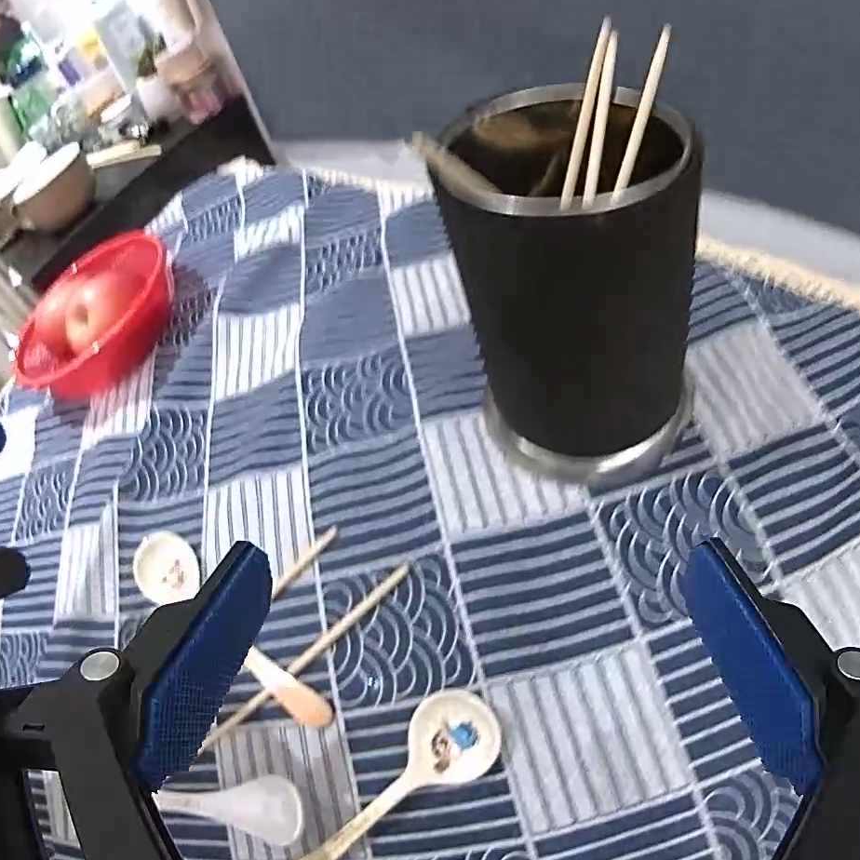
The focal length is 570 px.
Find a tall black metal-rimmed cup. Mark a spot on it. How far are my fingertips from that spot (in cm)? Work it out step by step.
Where the fingertips would meet: at (475, 551), depth ~ 12.9 cm
Tall black metal-rimmed cup: at (575, 296), depth ~ 20.1 cm
Forward = object depth - fingertip depth = 20.1 - 12.9 = 7.2 cm
Right of the fingertips ~ 3.6 cm
Down from the fingertips ~ -7.1 cm
Straight-line distance = sqrt(forward**2 + right**2 + down**2) = sqrt(7.2**2 + 3.6**2 + (-7.1)**2) = 10.7 cm
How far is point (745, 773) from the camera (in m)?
0.186
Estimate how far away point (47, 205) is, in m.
0.490
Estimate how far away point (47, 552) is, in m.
0.332
